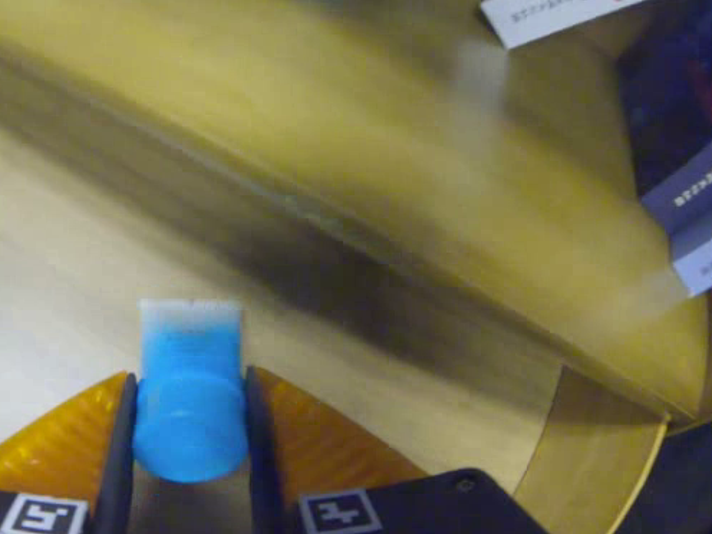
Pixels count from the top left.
<question>The countertop at pixel (270, 69) is less than 350 millimetres from camera, true? Return JSON.</question>
<answer>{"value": true}</answer>
<question>Using depth, how far is the countertop at pixel (270, 69) from point (572, 48), in millimetres? Return JSON.</question>
<answer>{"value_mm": 271}</answer>
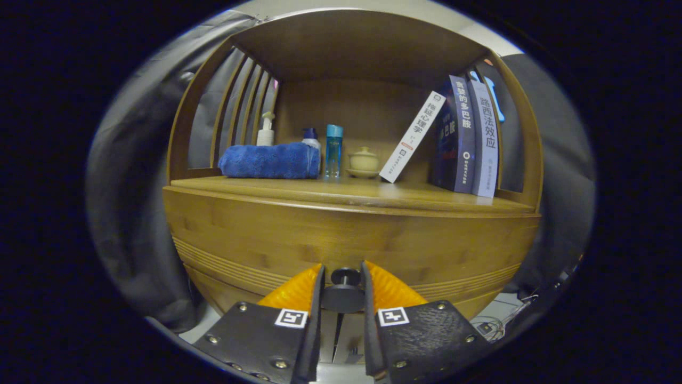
<question>The bench at pixel (351, 194) is less than 76 millimetres from camera, true? Return JSON.</question>
<answer>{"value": false}</answer>
<question>Using depth, how far is the bench at pixel (351, 194) from the dark knob at pixel (344, 290), in millimetres? Return JSON.</question>
<answer>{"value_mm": 93}</answer>
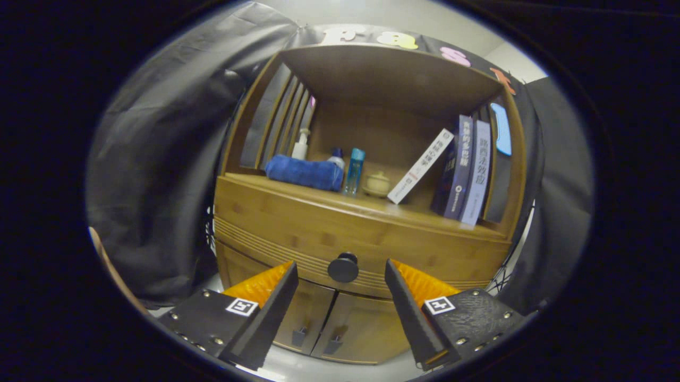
<question>The countertop at pixel (297, 193) is less than 110 millimetres from camera, true? Return JSON.</question>
<answer>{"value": false}</answer>
<question>Using depth, how far is point (206, 224) from point (455, 274), in millimetres? Return JSON.</question>
<answer>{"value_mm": 882}</answer>
